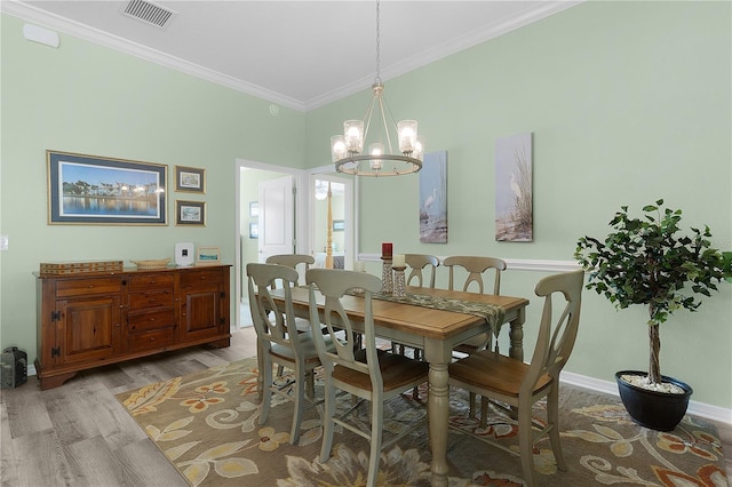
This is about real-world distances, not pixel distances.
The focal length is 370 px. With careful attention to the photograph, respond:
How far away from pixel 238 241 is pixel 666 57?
4.36 metres

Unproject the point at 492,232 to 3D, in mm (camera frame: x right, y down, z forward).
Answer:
(1180, -101, 3412)

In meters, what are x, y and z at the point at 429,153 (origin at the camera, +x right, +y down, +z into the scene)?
(0.67, -0.94, 3.83)

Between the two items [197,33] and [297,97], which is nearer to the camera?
[197,33]

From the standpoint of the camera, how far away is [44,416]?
2.43 metres

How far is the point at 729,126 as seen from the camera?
2.37 m

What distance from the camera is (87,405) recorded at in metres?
2.61

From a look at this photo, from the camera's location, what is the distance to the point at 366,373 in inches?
69.9

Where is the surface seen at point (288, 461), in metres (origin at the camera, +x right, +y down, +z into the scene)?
(-0.41, 1.16, 1.95)

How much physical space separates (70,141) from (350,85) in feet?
9.73

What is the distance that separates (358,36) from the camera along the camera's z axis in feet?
11.4

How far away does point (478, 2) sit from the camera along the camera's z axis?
3.01 m

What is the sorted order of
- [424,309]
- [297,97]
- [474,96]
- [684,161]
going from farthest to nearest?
[297,97] → [474,96] → [684,161] → [424,309]

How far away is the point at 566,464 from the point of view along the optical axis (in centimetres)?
190

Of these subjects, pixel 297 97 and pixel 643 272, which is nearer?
pixel 643 272

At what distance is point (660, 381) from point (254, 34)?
4248mm

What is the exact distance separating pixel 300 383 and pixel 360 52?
326 centimetres

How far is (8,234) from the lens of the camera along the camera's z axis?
3.04m

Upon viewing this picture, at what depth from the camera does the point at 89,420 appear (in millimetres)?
2391

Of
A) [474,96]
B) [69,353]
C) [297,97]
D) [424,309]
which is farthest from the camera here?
[297,97]

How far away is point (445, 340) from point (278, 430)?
129 centimetres

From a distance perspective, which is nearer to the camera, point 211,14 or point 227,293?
point 211,14

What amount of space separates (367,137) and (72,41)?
2.98 m
